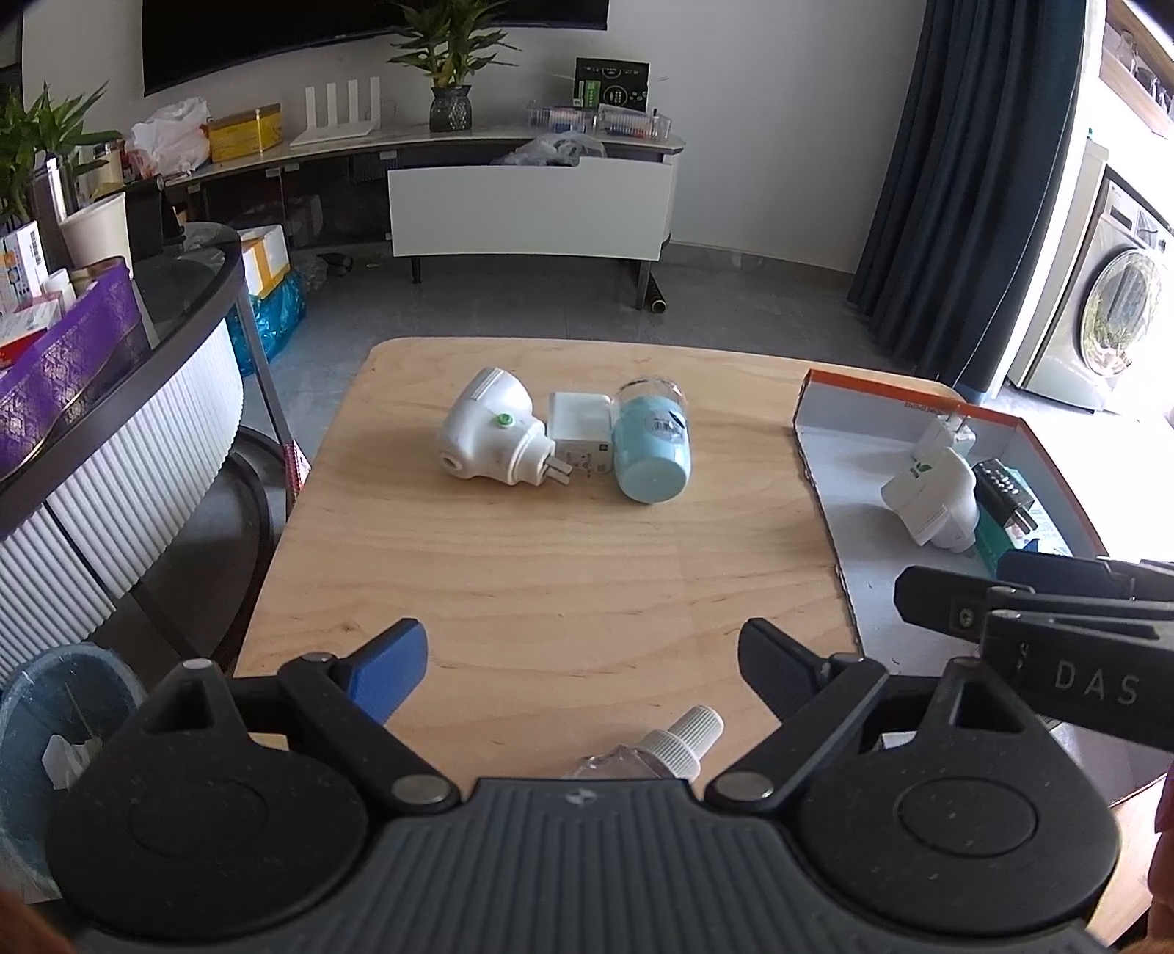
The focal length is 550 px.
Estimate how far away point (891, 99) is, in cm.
109.8
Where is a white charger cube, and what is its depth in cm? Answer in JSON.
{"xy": [580, 434], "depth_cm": 32.1}
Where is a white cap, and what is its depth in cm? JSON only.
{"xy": [661, 753], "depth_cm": 18.8}
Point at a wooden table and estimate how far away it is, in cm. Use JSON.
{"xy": [514, 573], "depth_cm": 27.7}
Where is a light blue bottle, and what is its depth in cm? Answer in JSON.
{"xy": [651, 452], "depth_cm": 29.1}
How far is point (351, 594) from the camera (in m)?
0.26
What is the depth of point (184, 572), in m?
0.66
